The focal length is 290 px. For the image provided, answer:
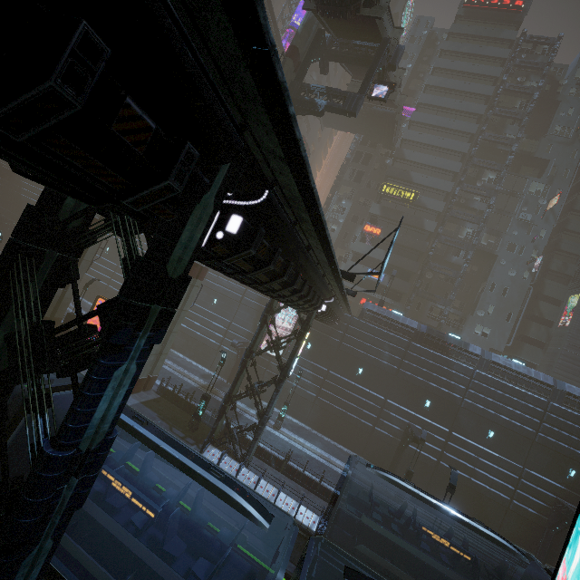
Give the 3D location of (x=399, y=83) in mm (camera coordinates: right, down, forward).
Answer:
(11126, -21006, 29547)

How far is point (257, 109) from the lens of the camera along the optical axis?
3777 millimetres

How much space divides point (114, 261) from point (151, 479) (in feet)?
120

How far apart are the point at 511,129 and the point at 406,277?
2693 cm

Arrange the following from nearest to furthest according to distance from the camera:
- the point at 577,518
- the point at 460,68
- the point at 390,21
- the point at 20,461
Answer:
the point at 577,518 < the point at 20,461 < the point at 390,21 < the point at 460,68

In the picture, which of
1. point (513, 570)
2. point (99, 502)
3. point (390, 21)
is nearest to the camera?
point (99, 502)

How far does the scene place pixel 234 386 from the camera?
698 inches

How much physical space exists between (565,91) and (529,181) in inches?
559

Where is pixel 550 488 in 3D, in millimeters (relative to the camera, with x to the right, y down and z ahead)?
(21408, 16270, 23828)

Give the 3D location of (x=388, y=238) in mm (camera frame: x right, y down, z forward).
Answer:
(13541, -7051, 39938)

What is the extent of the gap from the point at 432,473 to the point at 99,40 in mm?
33556

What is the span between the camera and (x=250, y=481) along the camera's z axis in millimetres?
15859

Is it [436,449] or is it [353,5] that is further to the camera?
[436,449]

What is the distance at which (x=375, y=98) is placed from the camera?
2155cm

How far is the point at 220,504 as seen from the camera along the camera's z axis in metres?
15.0

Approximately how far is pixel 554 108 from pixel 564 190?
13639 mm

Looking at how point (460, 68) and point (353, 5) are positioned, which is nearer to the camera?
point (353, 5)

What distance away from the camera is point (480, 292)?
4050 centimetres

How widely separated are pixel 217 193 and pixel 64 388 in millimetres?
8901

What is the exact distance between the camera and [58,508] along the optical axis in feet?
15.0

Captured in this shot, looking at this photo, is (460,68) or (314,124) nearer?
(460,68)

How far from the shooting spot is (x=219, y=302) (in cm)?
3384

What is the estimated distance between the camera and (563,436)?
79.4 ft
